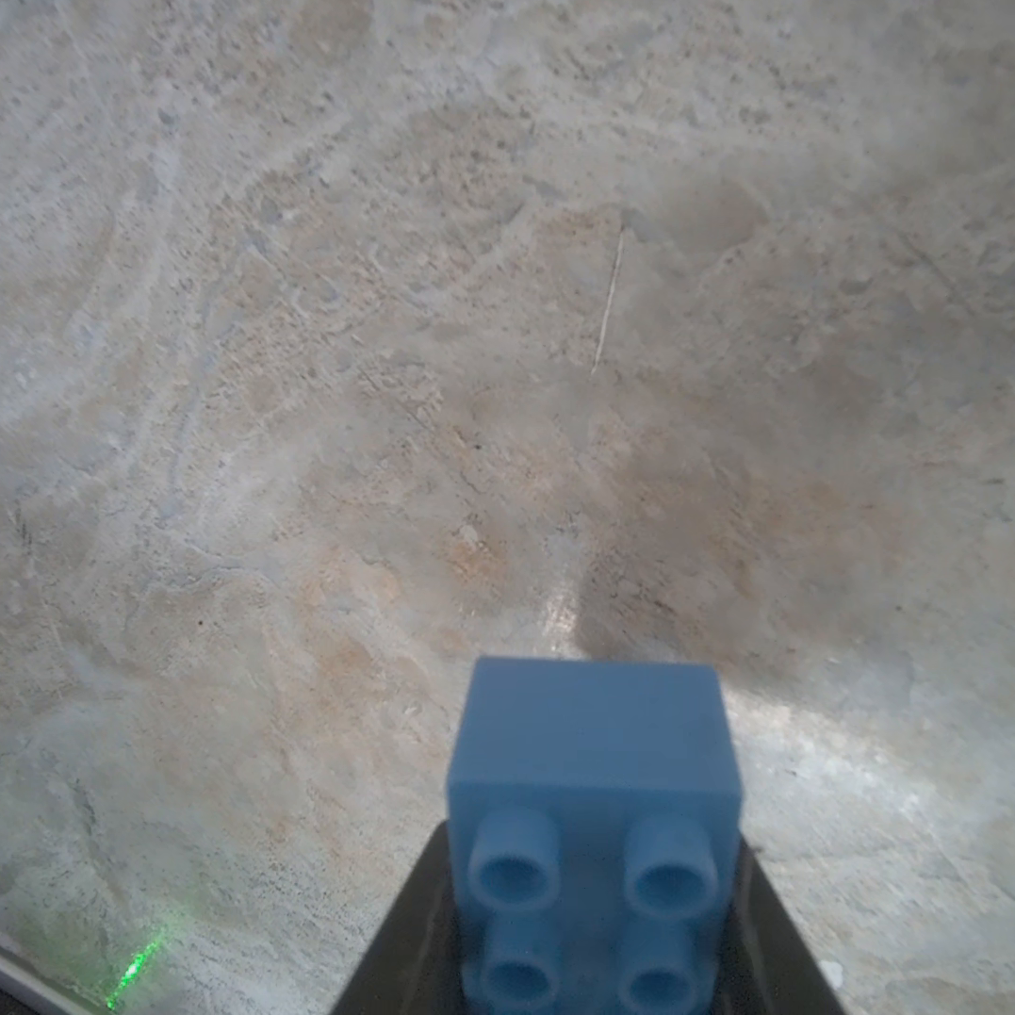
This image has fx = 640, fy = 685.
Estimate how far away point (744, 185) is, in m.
0.109
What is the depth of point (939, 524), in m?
0.112
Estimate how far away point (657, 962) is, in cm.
7.4
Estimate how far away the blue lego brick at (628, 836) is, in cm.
7.3
